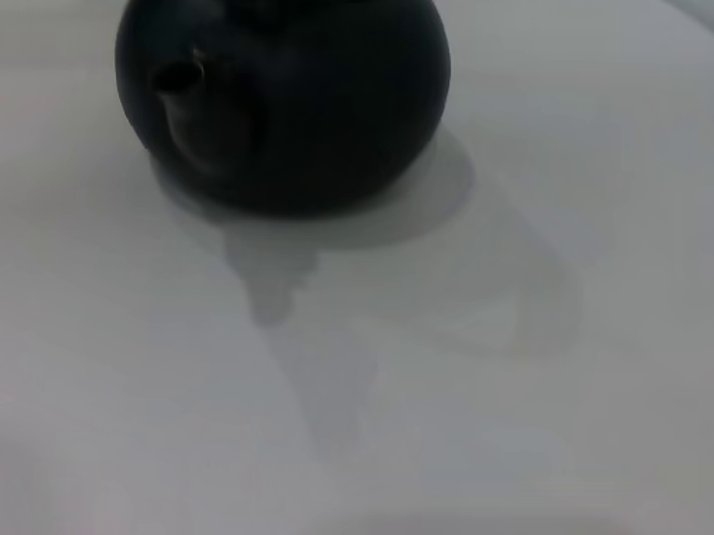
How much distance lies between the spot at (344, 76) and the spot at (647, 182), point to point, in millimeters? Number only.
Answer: 160
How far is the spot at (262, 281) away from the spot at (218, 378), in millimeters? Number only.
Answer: 49
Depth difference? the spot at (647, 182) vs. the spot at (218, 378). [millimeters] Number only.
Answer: 111
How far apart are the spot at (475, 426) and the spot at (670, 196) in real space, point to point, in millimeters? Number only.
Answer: 166
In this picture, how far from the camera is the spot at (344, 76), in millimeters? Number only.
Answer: 295
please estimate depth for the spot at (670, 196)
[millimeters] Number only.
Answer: 376
